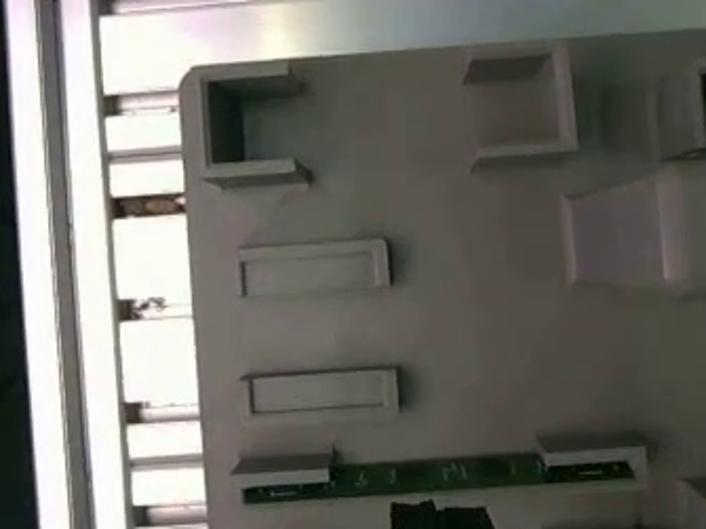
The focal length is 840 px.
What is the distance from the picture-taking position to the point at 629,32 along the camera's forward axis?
0.31 metres

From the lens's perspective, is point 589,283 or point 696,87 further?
point 589,283

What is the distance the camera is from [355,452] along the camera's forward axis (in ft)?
1.04

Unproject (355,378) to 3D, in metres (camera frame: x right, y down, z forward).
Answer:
(0.001, 0.041, 0.307)

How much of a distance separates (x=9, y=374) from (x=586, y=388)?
3.389ft

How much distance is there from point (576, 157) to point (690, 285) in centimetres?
14.3

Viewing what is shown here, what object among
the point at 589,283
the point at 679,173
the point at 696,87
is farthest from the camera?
the point at 589,283

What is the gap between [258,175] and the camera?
0.28 m

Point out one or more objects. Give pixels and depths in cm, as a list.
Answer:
- thin green ram stick [443,477]: 30.8 cm
- grey slotted plastic holder [454,317]: 31.3 cm

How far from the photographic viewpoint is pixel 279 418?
30.7cm

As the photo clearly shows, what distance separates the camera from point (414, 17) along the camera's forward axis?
31.8 centimetres

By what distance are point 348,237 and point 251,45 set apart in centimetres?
8.4

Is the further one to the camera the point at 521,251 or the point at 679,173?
the point at 521,251

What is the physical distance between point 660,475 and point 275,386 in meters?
0.15

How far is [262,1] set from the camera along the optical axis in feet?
1.06

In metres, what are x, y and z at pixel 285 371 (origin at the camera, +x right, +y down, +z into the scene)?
(-0.025, 0.040, 0.316)

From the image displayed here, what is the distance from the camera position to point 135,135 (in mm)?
327

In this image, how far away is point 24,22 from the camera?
327 millimetres
